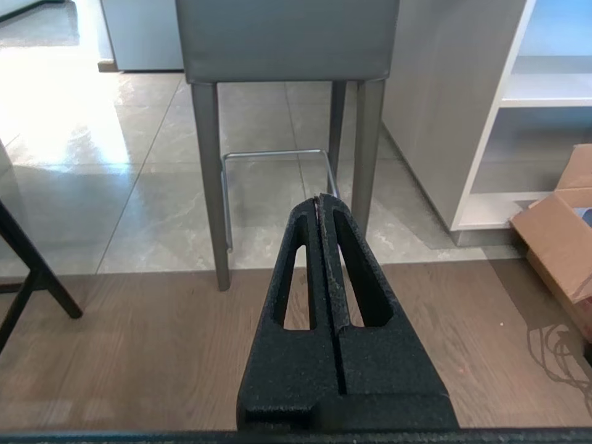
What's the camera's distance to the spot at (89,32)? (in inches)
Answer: The estimated depth of the spot at (89,32) from the camera is 121.2 in.
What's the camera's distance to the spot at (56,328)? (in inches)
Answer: The estimated depth of the spot at (56,328) from the camera is 37.5 in.
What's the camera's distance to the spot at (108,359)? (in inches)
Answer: The estimated depth of the spot at (108,359) from the camera is 35.1 in.
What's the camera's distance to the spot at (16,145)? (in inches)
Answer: The estimated depth of the spot at (16,145) from the camera is 65.8 in.
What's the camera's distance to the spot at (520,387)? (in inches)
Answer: The estimated depth of the spot at (520,387) from the camera is 34.2 in.
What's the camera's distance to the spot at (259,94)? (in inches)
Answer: The estimated depth of the spot at (259,94) from the camera is 86.9 in.
